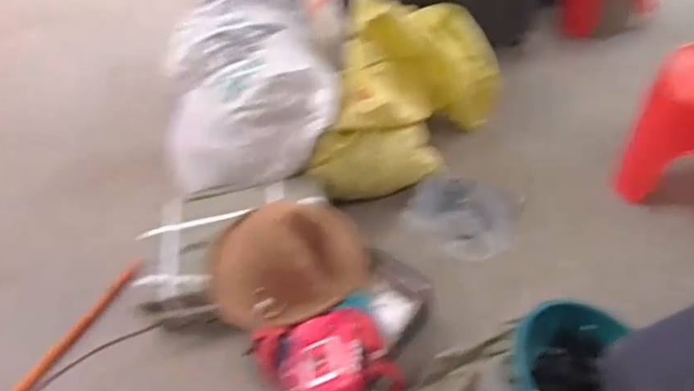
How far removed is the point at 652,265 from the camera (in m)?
1.022

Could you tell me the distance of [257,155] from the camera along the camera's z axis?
1.153 meters

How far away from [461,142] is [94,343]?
89.3cm

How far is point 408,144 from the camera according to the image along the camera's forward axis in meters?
1.251

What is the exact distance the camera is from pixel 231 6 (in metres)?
1.414

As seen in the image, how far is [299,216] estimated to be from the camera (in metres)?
0.985

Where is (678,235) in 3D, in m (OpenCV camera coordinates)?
(0.654, 0.079, 1.040)

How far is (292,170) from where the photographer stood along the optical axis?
1166 millimetres

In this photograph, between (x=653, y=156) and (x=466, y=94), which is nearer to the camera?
(x=653, y=156)

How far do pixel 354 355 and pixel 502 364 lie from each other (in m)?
0.239

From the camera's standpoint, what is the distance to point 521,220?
43.34 inches

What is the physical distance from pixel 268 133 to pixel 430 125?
421 millimetres

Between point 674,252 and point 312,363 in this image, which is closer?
point 312,363

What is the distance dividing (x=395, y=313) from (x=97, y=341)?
582 millimetres

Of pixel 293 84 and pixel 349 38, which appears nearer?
pixel 293 84

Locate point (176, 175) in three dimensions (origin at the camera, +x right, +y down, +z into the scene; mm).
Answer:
(-369, -43, 1247)

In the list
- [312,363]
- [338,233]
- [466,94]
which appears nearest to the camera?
[312,363]

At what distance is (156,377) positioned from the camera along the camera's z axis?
106.1 centimetres

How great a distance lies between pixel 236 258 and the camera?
991 millimetres

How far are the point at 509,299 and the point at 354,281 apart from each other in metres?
0.316

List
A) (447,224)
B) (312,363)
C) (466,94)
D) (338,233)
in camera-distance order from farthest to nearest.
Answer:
(466,94) → (447,224) → (338,233) → (312,363)

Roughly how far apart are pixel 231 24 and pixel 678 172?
1078 millimetres

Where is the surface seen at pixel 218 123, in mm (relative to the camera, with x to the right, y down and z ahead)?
(-263, -148, 1173)
